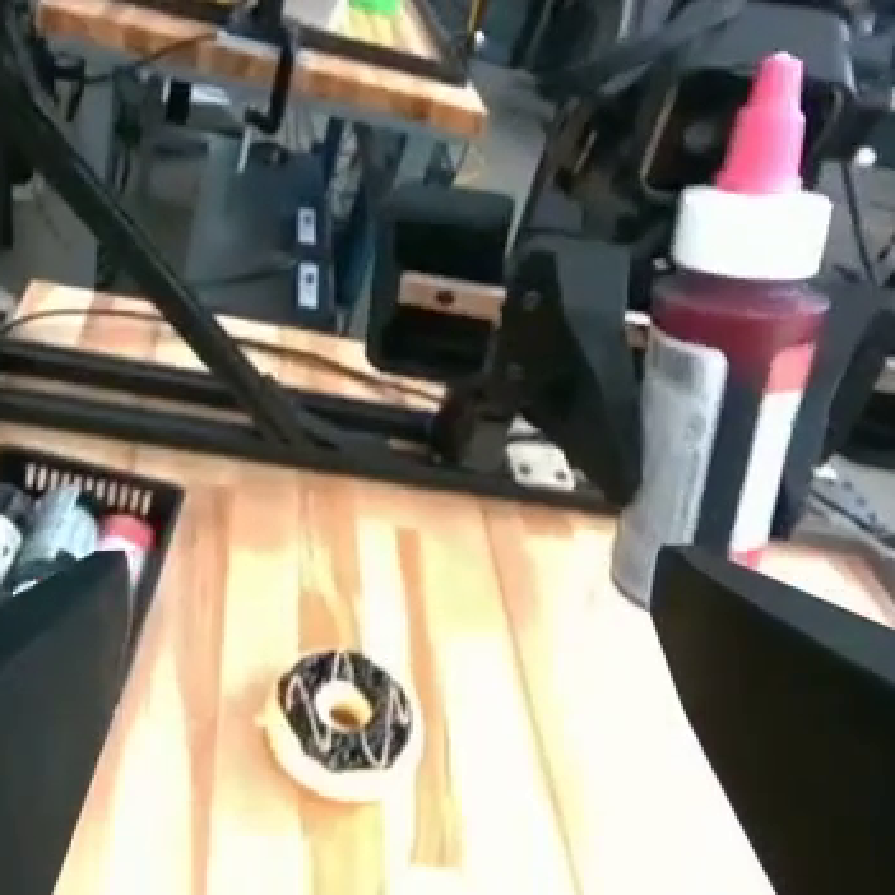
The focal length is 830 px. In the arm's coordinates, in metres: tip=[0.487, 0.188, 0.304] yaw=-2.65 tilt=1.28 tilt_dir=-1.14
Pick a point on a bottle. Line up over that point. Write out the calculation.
Bottle: pixel (735, 335)
Going straight down, the gripper lands: below the picture
Error right in the picture ≈ 0.067 m
Error up in the picture ≈ 0.070 m
Picture right, in the arm's axes = (cos(yaw), sin(yaw)) = (cos(-2.65), sin(-2.65)) = (-0.882, -0.472)
Picture up, in the arm's axes = (-sin(yaw), cos(yaw)) = (0.472, -0.882)
Move = error right · picture right + error up · picture up = 0.067 · (-0.882, -0.472) + 0.070 · (0.472, -0.882) = (-0.026, -0.093) m
New position = tip + move = (0.487, 0.188) + (-0.026, -0.093) = (0.461, 0.095) m
Distance to move = √((-0.026)² + (-0.093)²) = 0.097 m
Lined up to begin with (within 0.02 m)? 0.097 ≥ 0.02, so no
